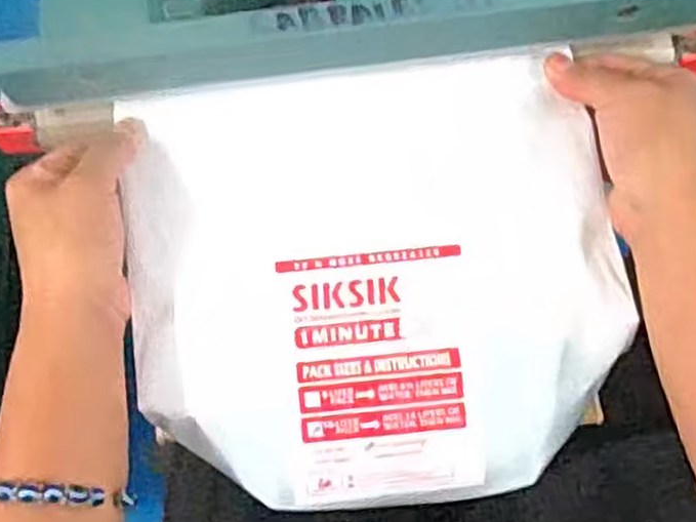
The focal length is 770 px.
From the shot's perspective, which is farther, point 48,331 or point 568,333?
point 568,333

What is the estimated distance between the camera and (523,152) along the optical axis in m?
0.41

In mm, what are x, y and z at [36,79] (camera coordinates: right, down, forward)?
(-152, -88, 367)

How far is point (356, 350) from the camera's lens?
1.278ft

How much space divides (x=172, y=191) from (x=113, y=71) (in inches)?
2.70

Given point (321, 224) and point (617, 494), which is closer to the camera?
point (321, 224)

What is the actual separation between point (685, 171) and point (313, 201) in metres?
0.18

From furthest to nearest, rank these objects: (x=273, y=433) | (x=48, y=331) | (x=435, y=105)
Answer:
(x=435, y=105)
(x=273, y=433)
(x=48, y=331)

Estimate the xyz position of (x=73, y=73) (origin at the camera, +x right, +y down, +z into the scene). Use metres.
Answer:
(-0.135, -0.092, 0.370)

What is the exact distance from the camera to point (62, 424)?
0.34 meters

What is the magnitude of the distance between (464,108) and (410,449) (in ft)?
0.60

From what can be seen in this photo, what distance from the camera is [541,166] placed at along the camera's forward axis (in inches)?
15.89

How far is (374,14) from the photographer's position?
36.7cm

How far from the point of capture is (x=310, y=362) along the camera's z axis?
0.39m

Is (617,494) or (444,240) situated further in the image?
(617,494)

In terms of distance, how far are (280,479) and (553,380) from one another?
0.473ft

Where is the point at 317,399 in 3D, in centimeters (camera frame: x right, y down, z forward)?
(-1.5, 6.8, 38.5)

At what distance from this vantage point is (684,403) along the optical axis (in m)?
0.37

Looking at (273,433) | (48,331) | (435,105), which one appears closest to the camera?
(48,331)

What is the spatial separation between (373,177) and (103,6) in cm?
16.1

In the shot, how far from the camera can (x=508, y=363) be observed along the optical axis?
1.282 feet

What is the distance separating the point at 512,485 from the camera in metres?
0.40

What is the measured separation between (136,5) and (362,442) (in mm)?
241
